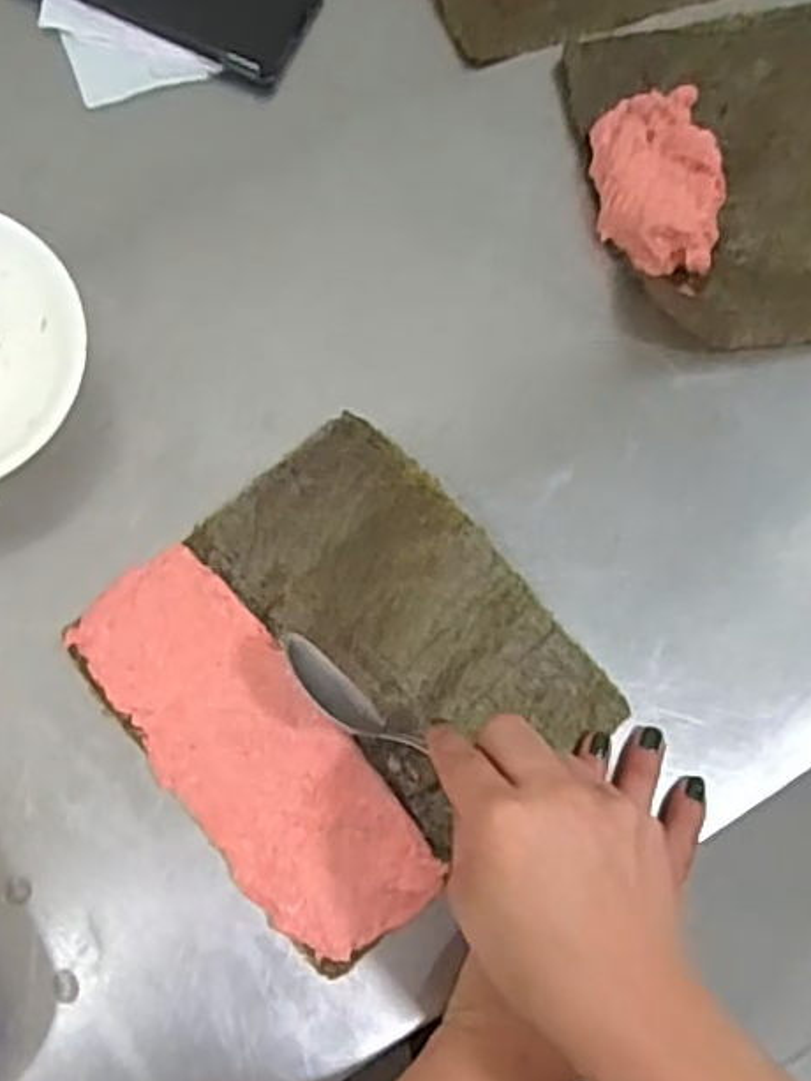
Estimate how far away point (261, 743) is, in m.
0.455
